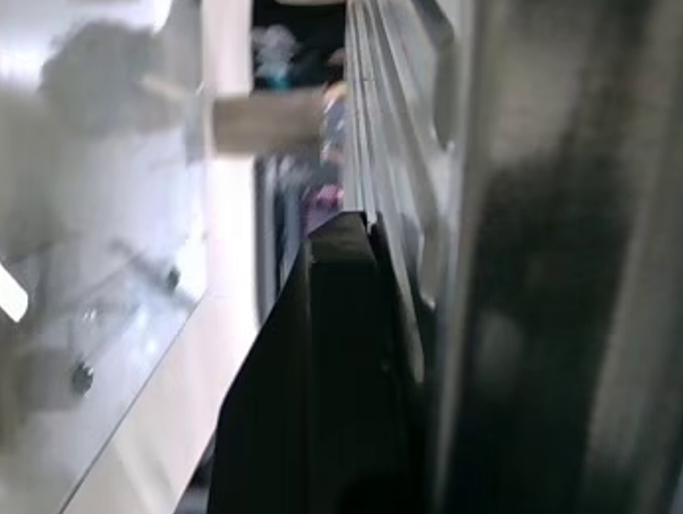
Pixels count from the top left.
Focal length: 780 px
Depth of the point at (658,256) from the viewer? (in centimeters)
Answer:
Roughly 5.4 cm.
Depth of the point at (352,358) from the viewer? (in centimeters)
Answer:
Roughly 6.8 cm.
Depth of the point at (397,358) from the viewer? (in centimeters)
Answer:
Roughly 6.9 cm.
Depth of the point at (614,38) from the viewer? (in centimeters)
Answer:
Roughly 5.1 cm.
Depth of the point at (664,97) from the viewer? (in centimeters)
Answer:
Roughly 5.1 cm.
